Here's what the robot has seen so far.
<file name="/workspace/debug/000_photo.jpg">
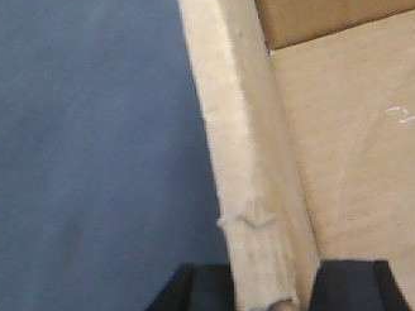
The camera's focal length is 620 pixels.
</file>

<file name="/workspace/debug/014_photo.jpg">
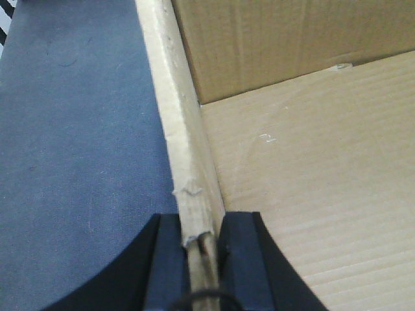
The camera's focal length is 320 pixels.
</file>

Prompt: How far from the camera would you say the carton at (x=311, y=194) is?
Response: Depth: 278 mm.

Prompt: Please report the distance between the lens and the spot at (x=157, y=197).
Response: Close to 389 mm.

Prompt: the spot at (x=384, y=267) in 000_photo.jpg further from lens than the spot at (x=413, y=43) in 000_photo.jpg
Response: Nope

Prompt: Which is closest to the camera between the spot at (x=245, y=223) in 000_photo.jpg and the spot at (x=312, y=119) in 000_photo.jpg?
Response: I'd say the spot at (x=245, y=223) in 000_photo.jpg.

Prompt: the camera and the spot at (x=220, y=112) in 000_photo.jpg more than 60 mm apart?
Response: Yep

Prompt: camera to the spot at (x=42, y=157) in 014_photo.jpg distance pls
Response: It's about 468 mm away.

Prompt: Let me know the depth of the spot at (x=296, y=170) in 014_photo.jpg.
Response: I'd estimate 290 mm.

